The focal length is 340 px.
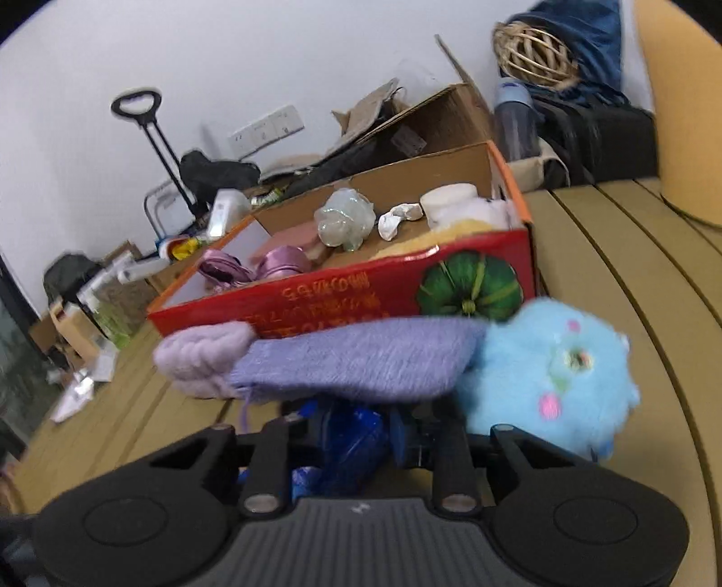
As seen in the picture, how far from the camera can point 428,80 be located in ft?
2.110

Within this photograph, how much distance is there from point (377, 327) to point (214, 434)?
0.085m

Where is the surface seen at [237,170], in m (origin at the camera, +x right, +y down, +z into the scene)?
(-0.328, -0.406, 0.766)

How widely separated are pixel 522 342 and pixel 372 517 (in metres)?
0.109

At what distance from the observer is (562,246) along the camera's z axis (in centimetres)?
23.1

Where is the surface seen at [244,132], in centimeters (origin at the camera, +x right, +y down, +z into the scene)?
(-36.8, -59.8, 86.7)

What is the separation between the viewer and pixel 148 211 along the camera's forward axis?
108.5 cm

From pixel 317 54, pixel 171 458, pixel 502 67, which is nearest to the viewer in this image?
pixel 171 458

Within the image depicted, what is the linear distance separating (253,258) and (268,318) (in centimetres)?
20.1

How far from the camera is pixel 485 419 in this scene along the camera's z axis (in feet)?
0.395

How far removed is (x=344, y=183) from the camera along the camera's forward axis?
14.71 inches

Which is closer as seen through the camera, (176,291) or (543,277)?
(543,277)

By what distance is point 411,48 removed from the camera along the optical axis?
0.633m

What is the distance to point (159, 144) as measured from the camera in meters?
0.901

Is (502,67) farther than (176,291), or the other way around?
(502,67)

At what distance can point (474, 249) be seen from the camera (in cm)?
15.3

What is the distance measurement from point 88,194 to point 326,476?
5.529ft

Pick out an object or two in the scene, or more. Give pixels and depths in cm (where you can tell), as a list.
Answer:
- purple knitted cloth (361, 361): 13.3 cm
- water bottle (517, 118)
- table (609, 253): 20.2 cm
- wicker ball (535, 54)
- light blue plush (551, 375): 11.5 cm
- blue tissue pack (352, 434): 13.0 cm
